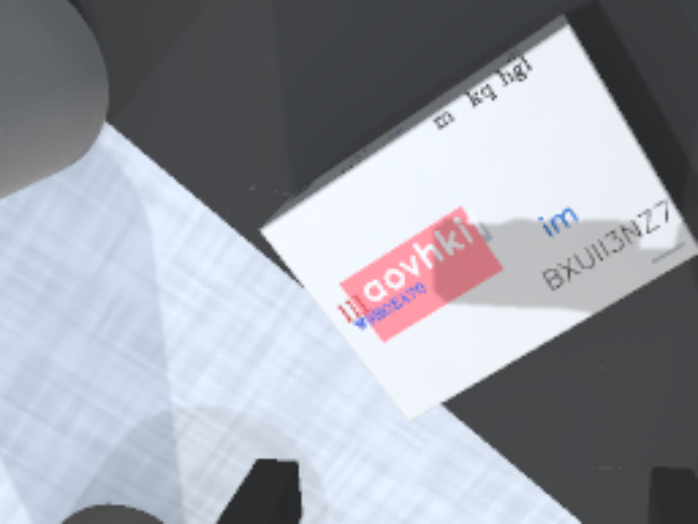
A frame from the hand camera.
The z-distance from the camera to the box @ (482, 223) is 0.31 m.
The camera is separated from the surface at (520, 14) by 0.33 m.
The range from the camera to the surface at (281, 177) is 0.36 m.
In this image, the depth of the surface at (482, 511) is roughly 0.39 m.
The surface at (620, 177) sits 0.29 m from the camera.
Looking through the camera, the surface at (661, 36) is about 0.32 m away.
